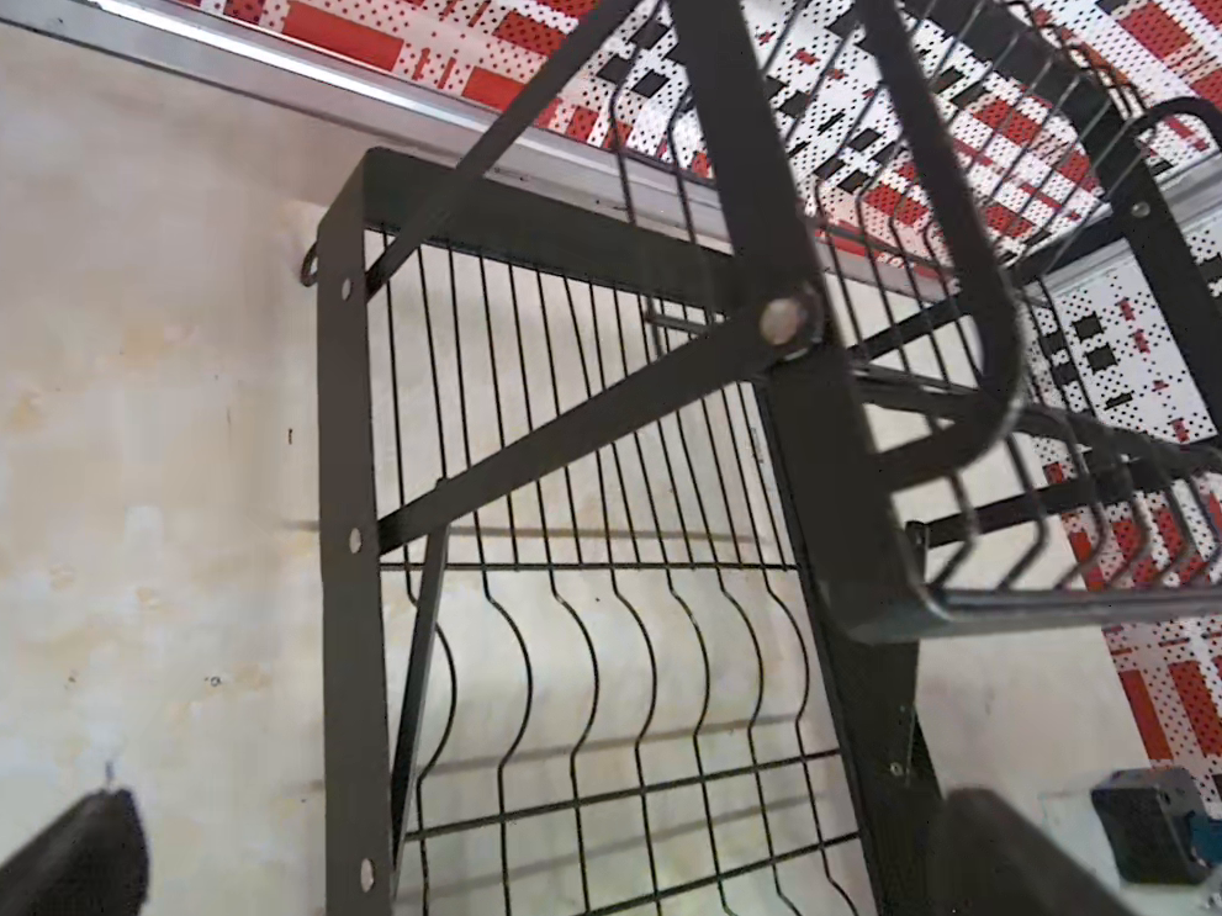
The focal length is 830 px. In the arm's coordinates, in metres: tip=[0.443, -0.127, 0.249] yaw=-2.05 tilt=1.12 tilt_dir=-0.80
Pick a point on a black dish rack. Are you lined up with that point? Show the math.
Black dish rack: at (819, 490)
Spot straight below the gripper: (120, 899)
Error right in the picture ~ 0.055 m
Error up in the picture ~ 0.052 m
Picture right, in the arm's axes = (cos(yaw), sin(yaw)) = (cos(-2.05), sin(-2.05)) = (-0.461, -0.887)
Picture up, in the arm's axes = (-sin(yaw), cos(yaw)) = (0.887, -0.461)
Move = error right * picture right + error up * picture up = 0.055 * (-0.461, -0.887) + 0.052 * (0.887, -0.461) = (0.021, -0.073) m
Target = tip + move = (0.443, -0.127) + (0.021, -0.073) = (0.464, -0.200) m
Distance to move = sqrt(0.021**2 + (-0.073)**2) = 0.076 m
Lined up (within 0.02 m)? 0.076 >= 0.02, so no
